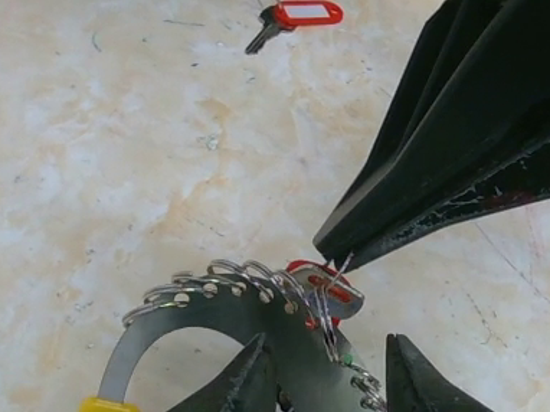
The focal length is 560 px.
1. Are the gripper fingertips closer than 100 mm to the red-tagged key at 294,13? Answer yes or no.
No.
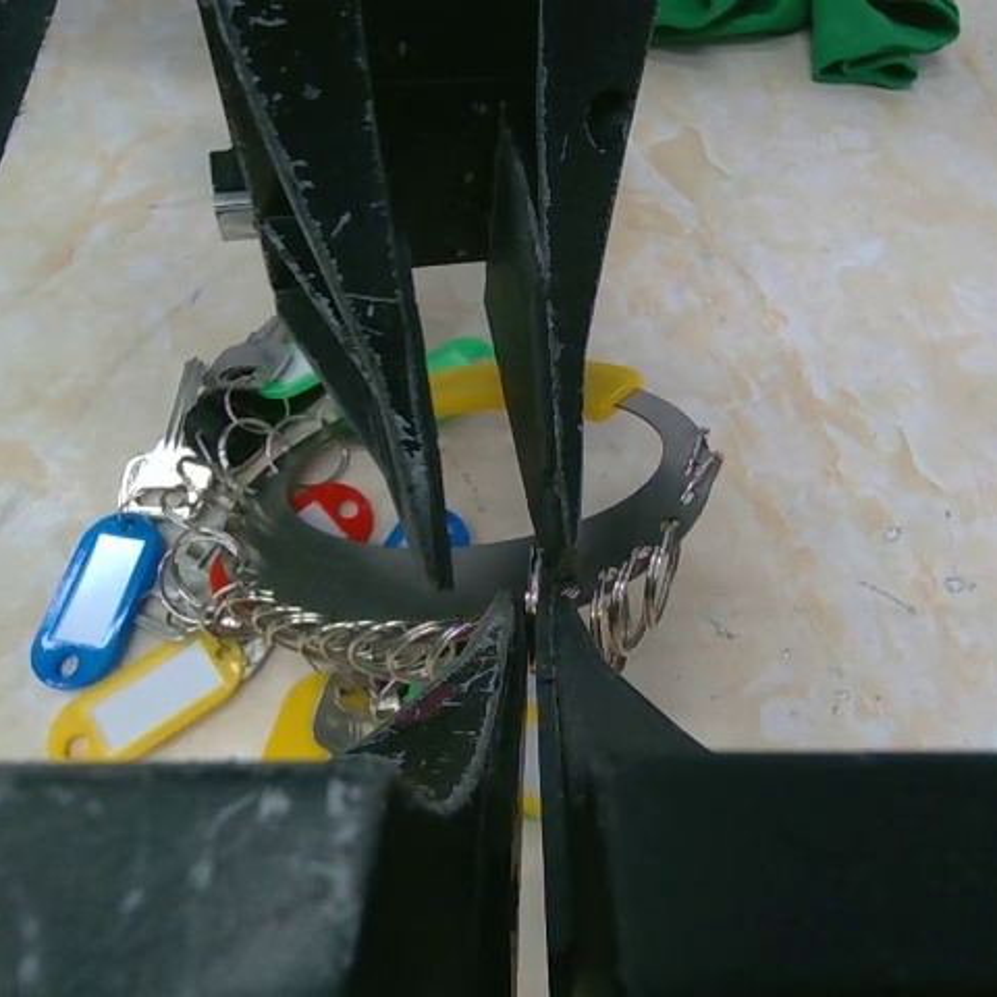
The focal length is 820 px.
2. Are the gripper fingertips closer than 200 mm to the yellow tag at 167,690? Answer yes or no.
Yes.
